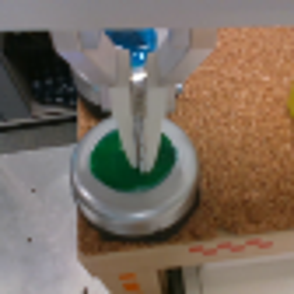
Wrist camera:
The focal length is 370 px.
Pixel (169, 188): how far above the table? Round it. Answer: 3 centimetres
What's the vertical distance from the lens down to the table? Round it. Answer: 19 centimetres
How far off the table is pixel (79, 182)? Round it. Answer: 3 centimetres
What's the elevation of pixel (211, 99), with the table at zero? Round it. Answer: 0 centimetres
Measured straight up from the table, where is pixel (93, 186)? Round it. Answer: 4 centimetres
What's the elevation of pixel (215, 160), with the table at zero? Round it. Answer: 0 centimetres
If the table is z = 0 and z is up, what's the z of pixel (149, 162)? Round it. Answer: 4 centimetres
